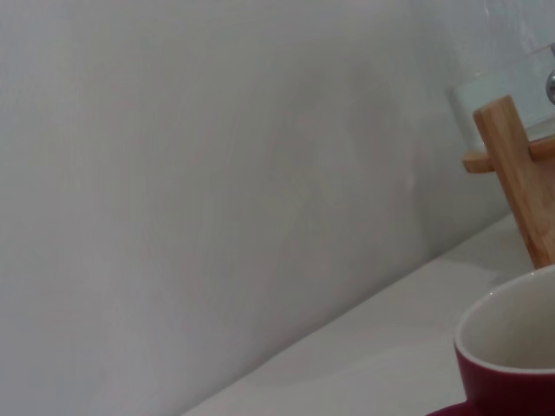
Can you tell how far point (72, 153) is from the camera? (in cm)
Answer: Approximately 43.0 cm.
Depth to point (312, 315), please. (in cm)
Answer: Depth: 51.7 cm.
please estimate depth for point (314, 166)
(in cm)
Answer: Roughly 52.3 cm.
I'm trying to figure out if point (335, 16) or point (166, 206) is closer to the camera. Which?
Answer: It looks like point (166, 206) is nearer.
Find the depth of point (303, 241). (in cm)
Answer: Close to 51.7 cm.
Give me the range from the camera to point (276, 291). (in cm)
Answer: 50.3 cm from the camera.
